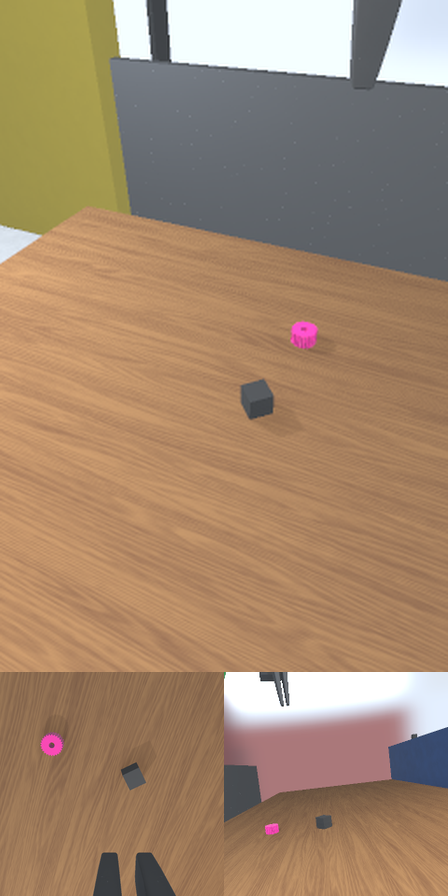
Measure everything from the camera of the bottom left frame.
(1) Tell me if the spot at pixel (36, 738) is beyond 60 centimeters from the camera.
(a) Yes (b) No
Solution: b
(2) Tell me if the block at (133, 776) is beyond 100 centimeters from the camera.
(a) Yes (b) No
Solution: b
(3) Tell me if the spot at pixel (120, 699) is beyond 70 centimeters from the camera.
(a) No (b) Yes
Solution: a
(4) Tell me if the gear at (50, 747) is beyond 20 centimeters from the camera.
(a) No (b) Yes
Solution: b
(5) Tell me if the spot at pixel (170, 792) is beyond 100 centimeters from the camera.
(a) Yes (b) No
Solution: b
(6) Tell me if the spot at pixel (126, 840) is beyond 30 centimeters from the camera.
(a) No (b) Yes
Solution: b
